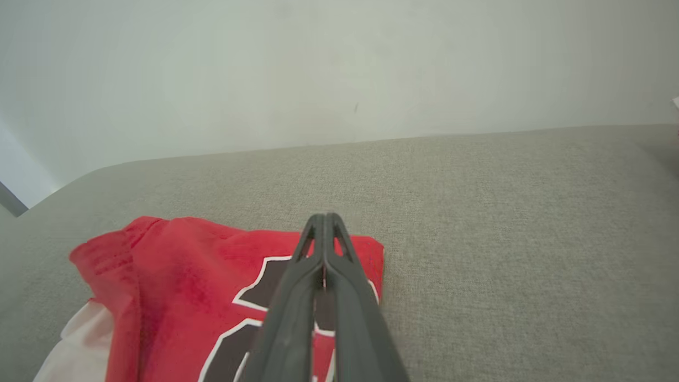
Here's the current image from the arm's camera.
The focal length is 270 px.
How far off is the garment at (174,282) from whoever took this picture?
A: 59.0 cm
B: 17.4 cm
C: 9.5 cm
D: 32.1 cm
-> B
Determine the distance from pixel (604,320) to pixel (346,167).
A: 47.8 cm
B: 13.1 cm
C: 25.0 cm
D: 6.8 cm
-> C
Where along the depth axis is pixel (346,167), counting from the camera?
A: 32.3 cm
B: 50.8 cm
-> A
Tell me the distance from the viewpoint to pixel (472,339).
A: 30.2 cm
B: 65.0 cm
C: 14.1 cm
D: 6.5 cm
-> C
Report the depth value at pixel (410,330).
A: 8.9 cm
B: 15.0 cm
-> B
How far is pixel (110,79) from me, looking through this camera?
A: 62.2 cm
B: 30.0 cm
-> A
